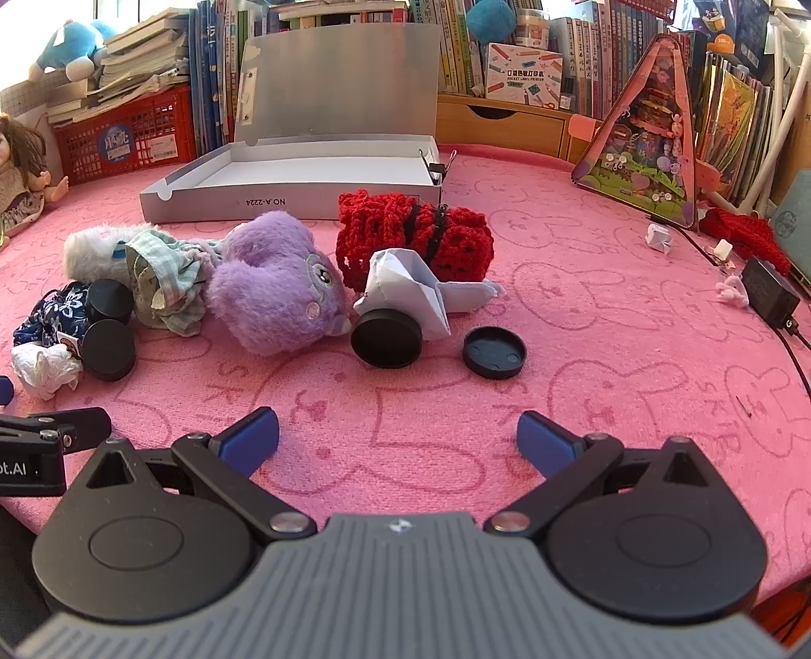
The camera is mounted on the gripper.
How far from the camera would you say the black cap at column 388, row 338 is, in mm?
172

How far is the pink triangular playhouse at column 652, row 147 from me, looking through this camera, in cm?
36.5

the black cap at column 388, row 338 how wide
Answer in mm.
33

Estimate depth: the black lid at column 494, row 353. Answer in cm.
19.1

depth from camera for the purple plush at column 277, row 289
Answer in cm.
16.7

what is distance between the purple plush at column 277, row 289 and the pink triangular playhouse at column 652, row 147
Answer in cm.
47.3

